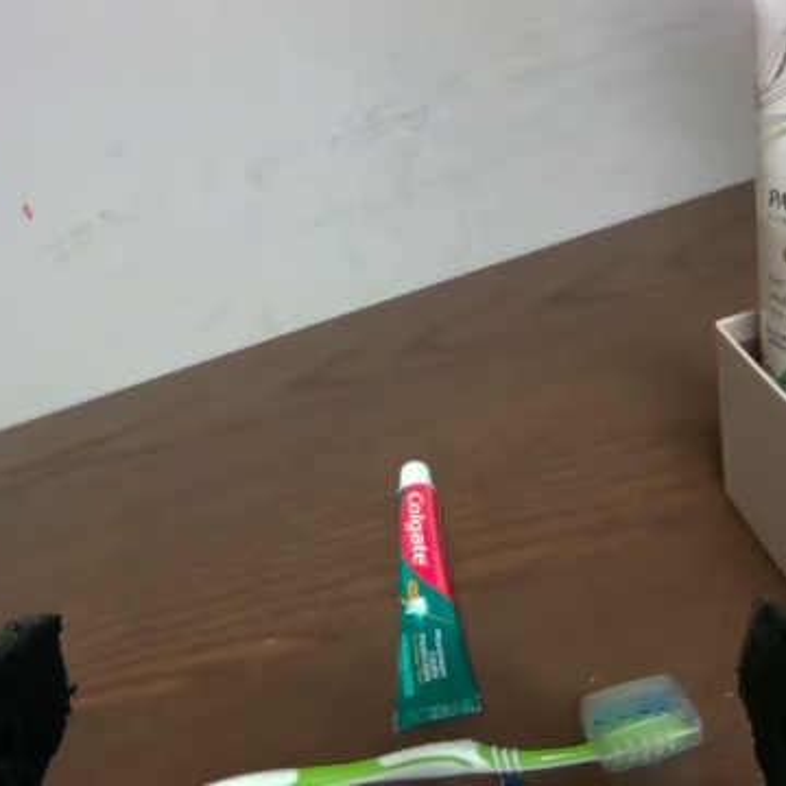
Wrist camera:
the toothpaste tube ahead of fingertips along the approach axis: 15.3 centimetres.
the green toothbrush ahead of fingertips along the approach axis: 9.6 centimetres.
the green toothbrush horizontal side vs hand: Right.
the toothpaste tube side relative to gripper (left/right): Right.
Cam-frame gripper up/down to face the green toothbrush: Down.
